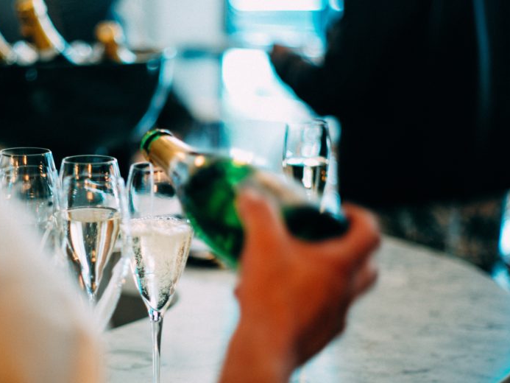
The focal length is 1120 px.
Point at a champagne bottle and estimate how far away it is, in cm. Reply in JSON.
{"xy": [221, 193], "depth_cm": 126.6}
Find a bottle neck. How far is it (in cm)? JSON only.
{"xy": [174, 157], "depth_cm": 129.5}
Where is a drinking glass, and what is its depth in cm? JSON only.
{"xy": [93, 228], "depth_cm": 135.9}
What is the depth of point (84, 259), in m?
1.375
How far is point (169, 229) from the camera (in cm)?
134.2
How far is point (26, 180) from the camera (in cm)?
140.2
